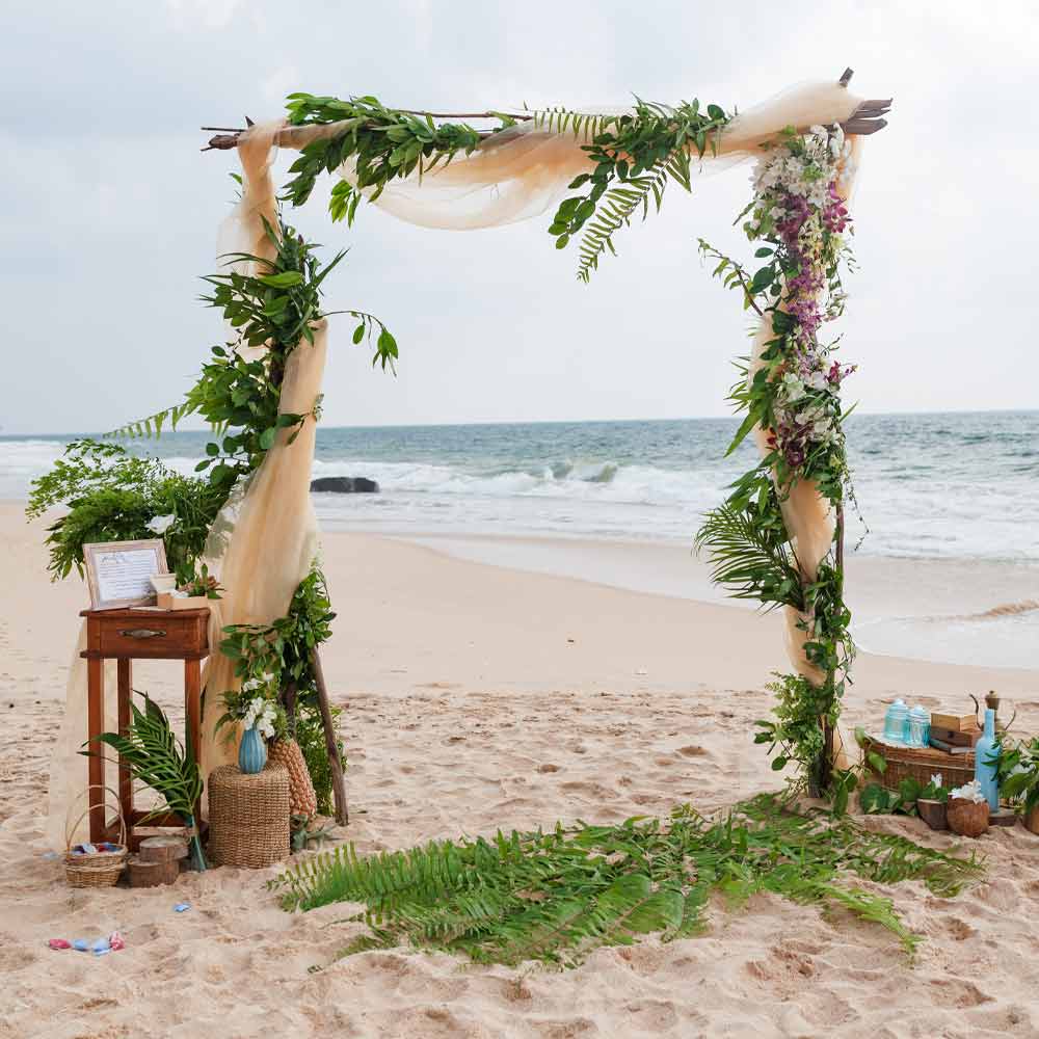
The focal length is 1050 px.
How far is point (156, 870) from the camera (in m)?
3.871
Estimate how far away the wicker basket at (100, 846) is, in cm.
384.8
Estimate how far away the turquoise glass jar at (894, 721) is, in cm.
457.0
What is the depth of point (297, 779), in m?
4.332
